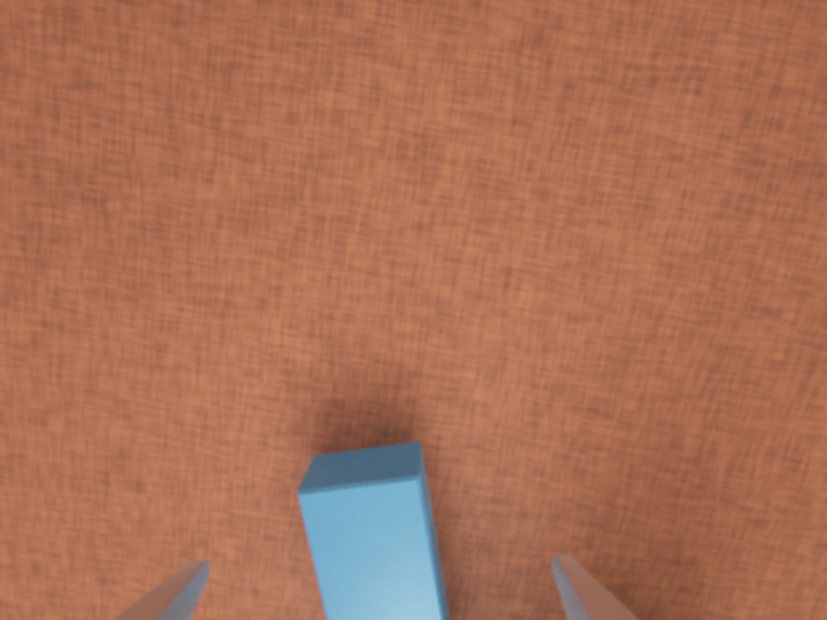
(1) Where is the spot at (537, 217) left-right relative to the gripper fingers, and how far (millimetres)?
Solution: 57 millimetres right
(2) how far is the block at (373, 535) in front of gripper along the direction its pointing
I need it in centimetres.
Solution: 4.8 centimetres
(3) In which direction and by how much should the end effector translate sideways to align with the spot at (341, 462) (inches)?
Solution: 0.8 inches left
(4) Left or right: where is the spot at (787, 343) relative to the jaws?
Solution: right
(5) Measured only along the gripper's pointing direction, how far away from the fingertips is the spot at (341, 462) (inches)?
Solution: 2.6 inches
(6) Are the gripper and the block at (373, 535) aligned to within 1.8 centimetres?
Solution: no
